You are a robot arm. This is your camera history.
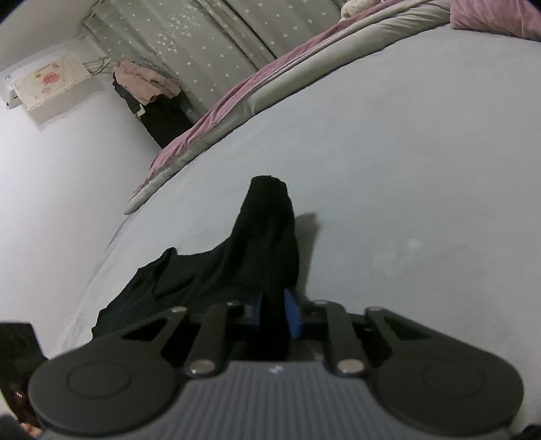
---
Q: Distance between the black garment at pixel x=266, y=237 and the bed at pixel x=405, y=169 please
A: about 0.120 m
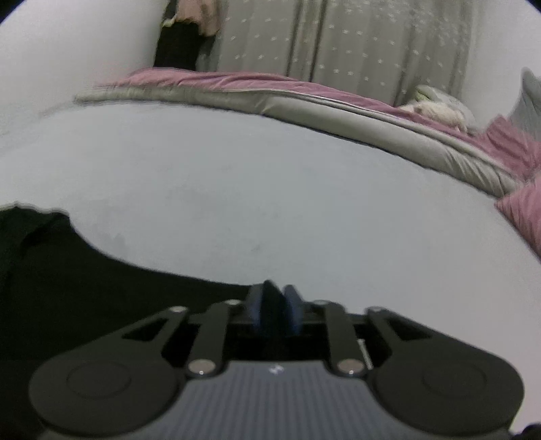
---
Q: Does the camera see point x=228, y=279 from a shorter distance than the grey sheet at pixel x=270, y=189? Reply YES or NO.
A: YES
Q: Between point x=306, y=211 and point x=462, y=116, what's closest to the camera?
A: point x=306, y=211
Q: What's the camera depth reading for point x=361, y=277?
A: about 0.183 m
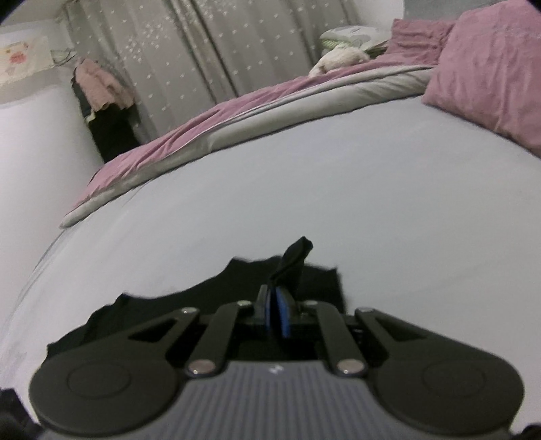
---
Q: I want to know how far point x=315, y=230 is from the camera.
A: about 0.308 m
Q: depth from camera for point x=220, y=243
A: about 0.360 m
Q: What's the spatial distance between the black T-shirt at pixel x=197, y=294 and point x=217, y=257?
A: about 0.067 m
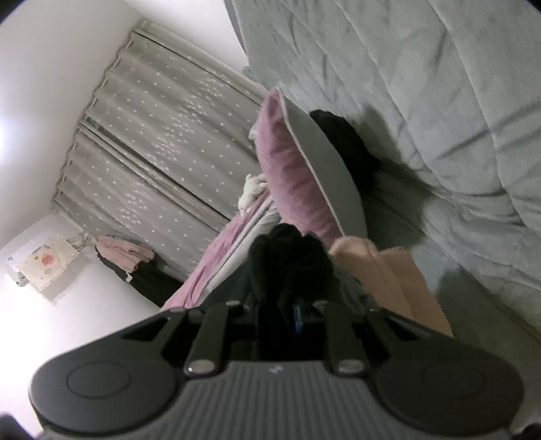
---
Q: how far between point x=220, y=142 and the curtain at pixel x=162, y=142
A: about 0.634 m
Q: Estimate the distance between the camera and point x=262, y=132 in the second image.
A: about 0.488 m
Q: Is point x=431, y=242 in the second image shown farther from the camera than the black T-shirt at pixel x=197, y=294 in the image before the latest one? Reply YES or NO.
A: NO
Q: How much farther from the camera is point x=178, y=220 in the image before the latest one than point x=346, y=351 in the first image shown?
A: 0.416 m
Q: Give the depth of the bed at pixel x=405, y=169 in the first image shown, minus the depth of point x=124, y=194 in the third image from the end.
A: -0.054 m
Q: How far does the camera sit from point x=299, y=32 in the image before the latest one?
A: about 1.559 m
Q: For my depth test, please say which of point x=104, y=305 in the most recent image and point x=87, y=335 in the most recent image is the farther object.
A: point x=104, y=305 in the most recent image
